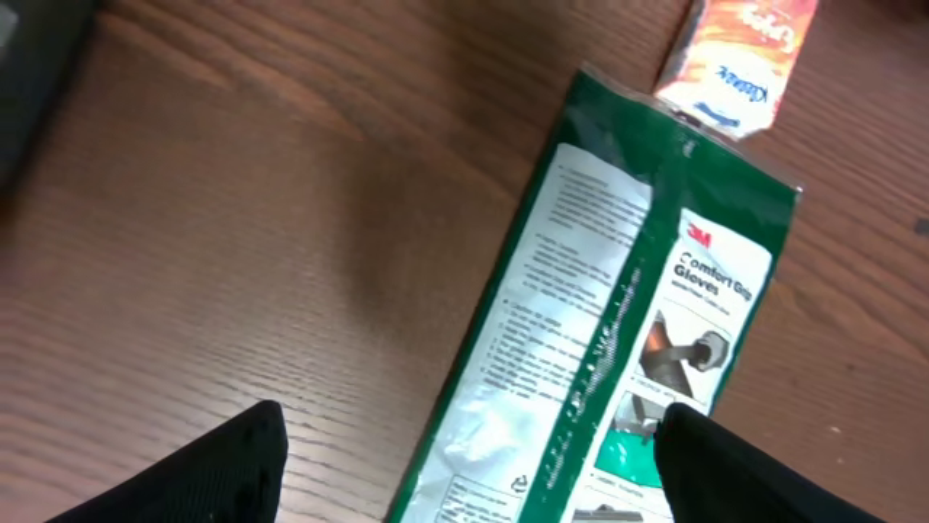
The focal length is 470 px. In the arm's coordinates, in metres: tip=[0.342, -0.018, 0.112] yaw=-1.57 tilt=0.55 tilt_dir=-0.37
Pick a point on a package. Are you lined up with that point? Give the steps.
Package: pixel (643, 246)
Going straight down, the gripper lands at: (406, 350)
Offset right in the image ≈ 0.112 m
Offset up in the image ≈ 0.049 m
Image right, in the arm's axes = (cos(yaw), sin(yaw)) = (cos(-1.57), sin(-1.57)) = (0.001, -1.000)
Image up, in the arm's axes = (-sin(yaw), cos(yaw)) = (1.000, 0.001)
Move = offset right × image right + offset up × image up = 0.112 × (0.001, -1.000) + 0.049 × (1.000, 0.001) = (0.049, -0.112) m
Target = tip + move = (0.342, -0.018) + (0.049, -0.112) = (0.391, -0.130) m
Distance to move = √(0.049² + (-0.112)²) = 0.122 m
Lined up (within 0.02 m)? 0.122 ≥ 0.02, so no
